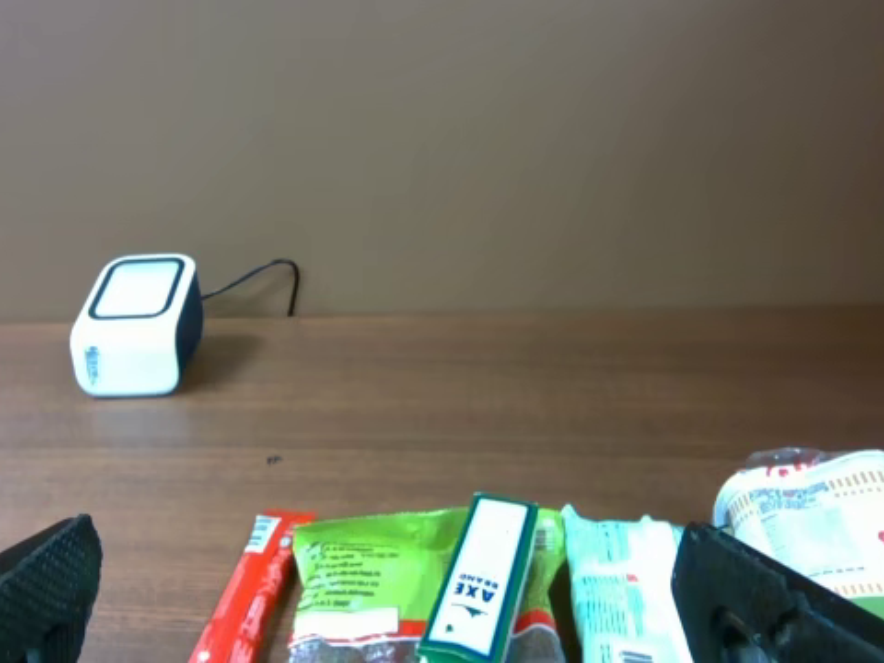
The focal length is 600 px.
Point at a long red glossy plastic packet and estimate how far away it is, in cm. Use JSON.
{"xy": [247, 616], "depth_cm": 29.1}
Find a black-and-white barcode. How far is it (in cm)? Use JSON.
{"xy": [264, 523], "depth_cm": 35.1}
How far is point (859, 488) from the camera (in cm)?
25.3
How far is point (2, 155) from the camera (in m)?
0.586
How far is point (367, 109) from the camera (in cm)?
54.6
